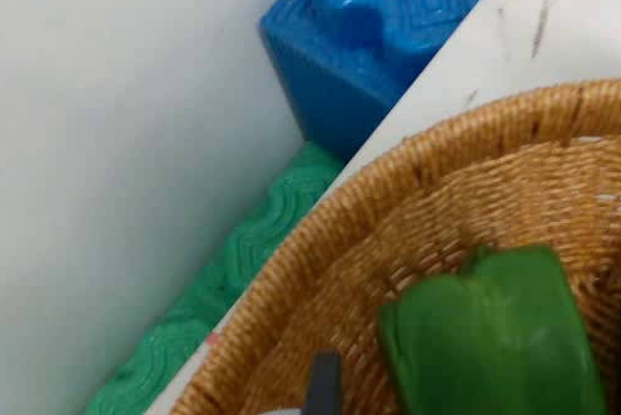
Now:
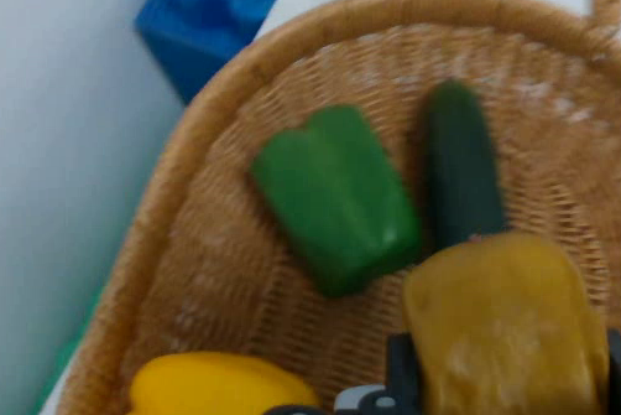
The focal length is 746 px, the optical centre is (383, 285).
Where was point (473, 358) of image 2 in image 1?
out of view
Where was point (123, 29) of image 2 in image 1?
[245, 24]
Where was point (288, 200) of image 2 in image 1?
[426, 367]
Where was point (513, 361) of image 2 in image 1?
out of view
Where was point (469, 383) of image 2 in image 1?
out of view
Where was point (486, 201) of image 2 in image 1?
out of view
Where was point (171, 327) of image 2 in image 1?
out of view
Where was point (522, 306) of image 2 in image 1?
out of view
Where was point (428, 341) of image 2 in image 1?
out of view
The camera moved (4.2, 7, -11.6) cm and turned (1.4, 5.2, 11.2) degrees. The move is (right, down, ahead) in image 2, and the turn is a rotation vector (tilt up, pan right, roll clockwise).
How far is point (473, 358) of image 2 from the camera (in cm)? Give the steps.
In image 1: out of view, so can't triangulate
Depth ≈ 16.9 cm
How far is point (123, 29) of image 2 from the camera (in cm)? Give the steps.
In image 1: (245, 24)
Lens distortion: small
Corrected for the turn = (245, 24) rotated by (-1.4, -5.2, -11.2) degrees = (128, 77)
Parallax in y = 77 - 29 = 48 px
Pixels from centre = 77 - 285 = -208 px
Depth = (focal length × move down - pixels from centre × move ahead) / parallax = (746 × 7 - (-208) × (-11.6)) / 48 = (5222 - 2412.8) / 48 = 2809.2 / 48 = 58.5 cm
